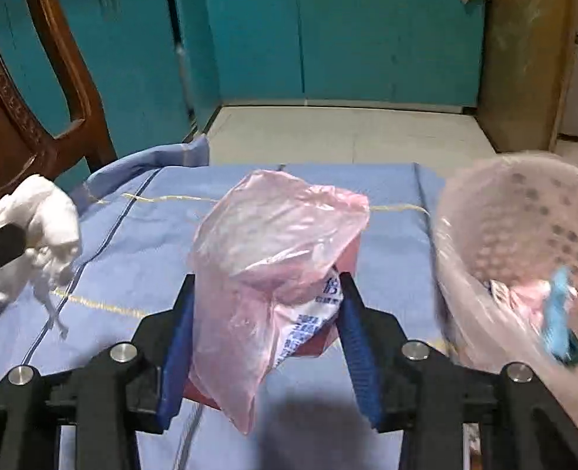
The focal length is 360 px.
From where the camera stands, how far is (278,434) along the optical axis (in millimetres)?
195

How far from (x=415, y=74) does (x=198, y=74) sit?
38.26 inches

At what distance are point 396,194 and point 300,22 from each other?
1350mm

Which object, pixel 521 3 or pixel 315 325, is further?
pixel 521 3

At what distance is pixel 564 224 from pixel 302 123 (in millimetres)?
1331

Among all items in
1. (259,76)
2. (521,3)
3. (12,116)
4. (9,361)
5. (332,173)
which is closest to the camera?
(9,361)

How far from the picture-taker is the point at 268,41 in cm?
147.3

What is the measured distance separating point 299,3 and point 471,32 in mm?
782

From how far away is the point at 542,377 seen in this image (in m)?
0.155

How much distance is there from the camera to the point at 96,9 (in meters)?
0.729

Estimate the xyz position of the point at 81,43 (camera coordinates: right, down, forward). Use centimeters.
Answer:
(-53.1, -47.5, 71.5)

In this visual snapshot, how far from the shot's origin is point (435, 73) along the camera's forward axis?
143.3 centimetres

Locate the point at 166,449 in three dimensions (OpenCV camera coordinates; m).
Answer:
(-0.074, 0.139, 0.191)

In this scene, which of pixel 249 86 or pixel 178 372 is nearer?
pixel 178 372

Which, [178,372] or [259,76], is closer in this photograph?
[178,372]

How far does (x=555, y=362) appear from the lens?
0.509ft

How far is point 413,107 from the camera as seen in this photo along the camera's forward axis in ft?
5.139

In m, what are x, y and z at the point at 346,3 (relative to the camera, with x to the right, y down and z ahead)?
(0.258, -0.973, 1.299)

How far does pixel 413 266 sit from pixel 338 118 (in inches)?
54.58

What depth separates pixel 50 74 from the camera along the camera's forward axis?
0.618m

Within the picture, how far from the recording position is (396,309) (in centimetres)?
26.2

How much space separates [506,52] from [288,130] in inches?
38.87

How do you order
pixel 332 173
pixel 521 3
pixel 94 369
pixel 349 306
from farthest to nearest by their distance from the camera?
pixel 521 3 → pixel 332 173 → pixel 349 306 → pixel 94 369
